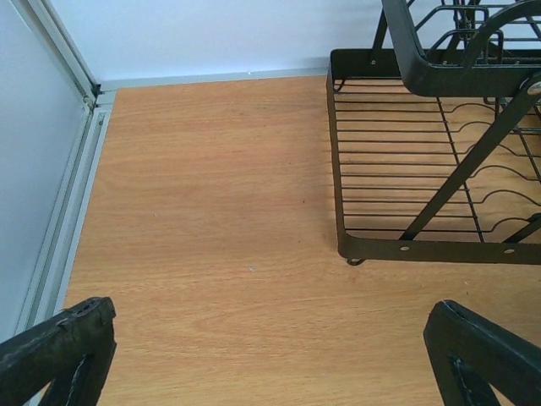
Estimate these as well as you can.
Looking through the camera, point [402, 63] is about 6.8 inches away.
Going straight from point [506, 184] to point [377, 300] covers 9.1 inches.
Seen from the camera, point [253, 95] lies at a depth of 19.7 inches.
From the look of it, point [201, 102] is 19.5 inches from the camera.
Going straight from point [337, 244] to point [201, 102] covers 11.6 inches.
In the real scene, point [130, 356] and point [402, 63] are separated by 13.4 inches, point to point.
